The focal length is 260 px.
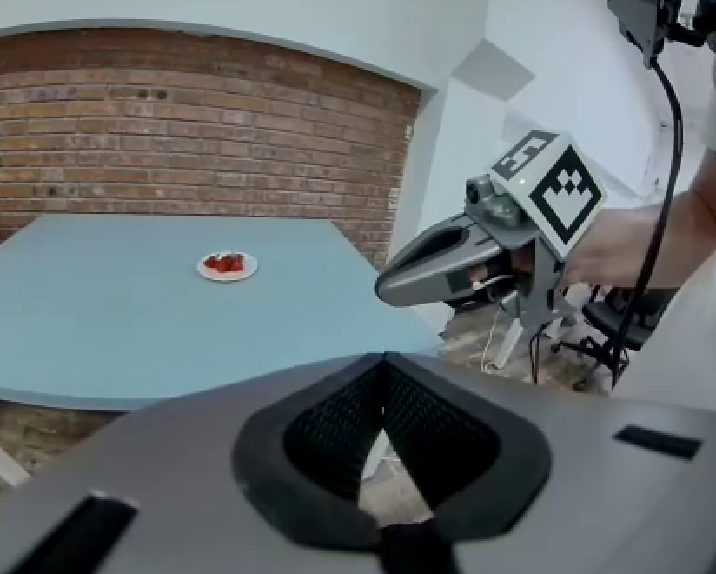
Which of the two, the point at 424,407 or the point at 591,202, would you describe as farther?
the point at 591,202

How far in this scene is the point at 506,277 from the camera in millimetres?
191

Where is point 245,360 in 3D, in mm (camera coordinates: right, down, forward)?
(-187, 128, 434)

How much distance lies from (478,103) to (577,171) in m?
1.12

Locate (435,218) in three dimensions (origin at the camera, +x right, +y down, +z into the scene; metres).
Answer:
(0.354, -0.308, 1.134)

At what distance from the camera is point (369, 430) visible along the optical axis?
0.11 meters

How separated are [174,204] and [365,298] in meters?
0.80

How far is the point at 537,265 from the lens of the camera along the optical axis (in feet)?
0.54

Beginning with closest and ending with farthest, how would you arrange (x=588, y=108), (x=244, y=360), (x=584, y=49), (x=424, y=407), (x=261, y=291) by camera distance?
1. (x=424, y=407)
2. (x=244, y=360)
3. (x=261, y=291)
4. (x=584, y=49)
5. (x=588, y=108)

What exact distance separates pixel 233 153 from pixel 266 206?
24.0 cm

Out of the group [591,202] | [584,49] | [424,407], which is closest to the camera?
[424,407]

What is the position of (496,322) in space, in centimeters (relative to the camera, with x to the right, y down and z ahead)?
(106.4, 31.1, 191.5)

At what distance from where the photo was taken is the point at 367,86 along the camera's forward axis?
86.5 cm

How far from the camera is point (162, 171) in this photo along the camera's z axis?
76.7 centimetres

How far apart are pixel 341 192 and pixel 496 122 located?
0.83 m

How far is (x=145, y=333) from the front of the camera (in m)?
0.42

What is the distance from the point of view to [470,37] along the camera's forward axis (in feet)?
2.11

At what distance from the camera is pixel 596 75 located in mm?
1207

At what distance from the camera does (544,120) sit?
4.071 feet

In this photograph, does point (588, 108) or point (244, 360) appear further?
point (588, 108)

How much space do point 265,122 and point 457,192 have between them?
2.904ft

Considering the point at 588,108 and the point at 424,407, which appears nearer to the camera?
the point at 424,407

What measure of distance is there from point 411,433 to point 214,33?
1.06 metres
